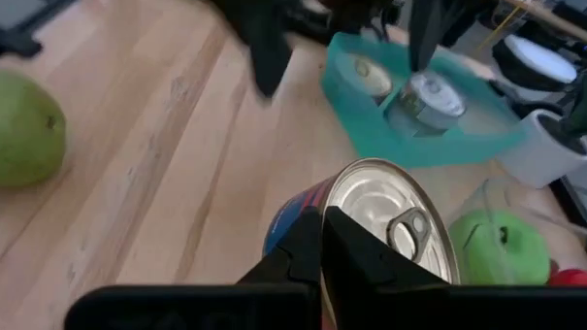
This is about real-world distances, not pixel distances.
[request] Based on this photo, what's the distance between the spot at pixel <172, 222> and the spot at pixel <71, 136>? Roughly is fine. Tell me briefly.
[reply] ~12 cm
[request] Relative to the camera, is the spot at pixel <71, 136> nearer than the spot at pixel <401, 160>? Reply YES or NO.
[reply] YES
[request] How far does the camera sit from the spot at pixel <279, 10>? Roughly is fine. Tell me briefly.
[reply] Estimated at 20 cm.
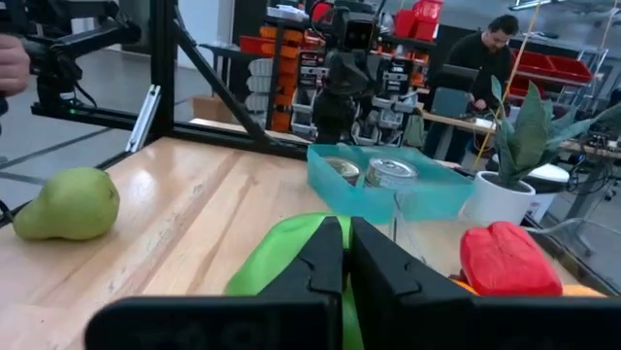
[request] Based on this photo, what's the distance between the spot at pixel <506, 31> and the spot at pixel <223, 164>? Roughly is fine. Tell me briefly.
[reply] ~226 cm
[request] Relative to the camera, is the spot at pixel <223, 164> nearer than the spot at pixel <266, 116>? Reply YES or NO.
[reply] YES
[request] How far does the camera sit from the spot at pixel <423, 106>? Roughly is fine. Tell me briefly.
[reply] Estimated at 230 cm.
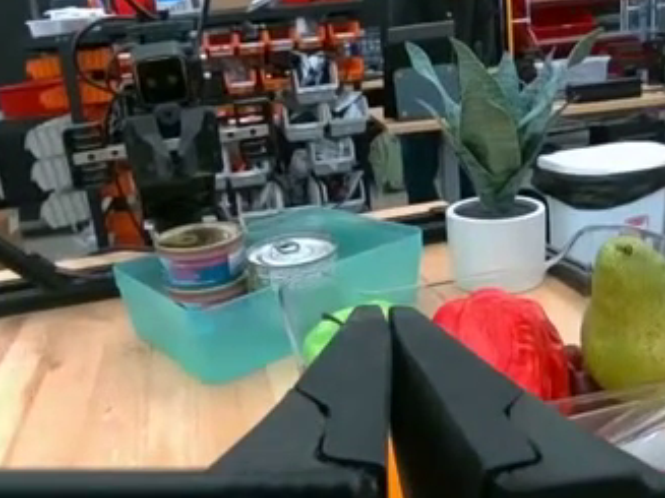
[request] Based on this photo, what's the distance between the spot at pixel <53, 143> and the spot at pixel <562, 161>? Roughly is fine. Tell me briefly.
[reply] ~197 cm
[request] Relative to the camera, is the spot at pixel <35, 340> nearer than the spot at pixel <39, 102>? Reply YES or NO.
[reply] YES
[request] How far does the camera sit from the spot at pixel <21, 114>? Roughly is fine. Tell me briefly.
[reply] Estimated at 308 cm.
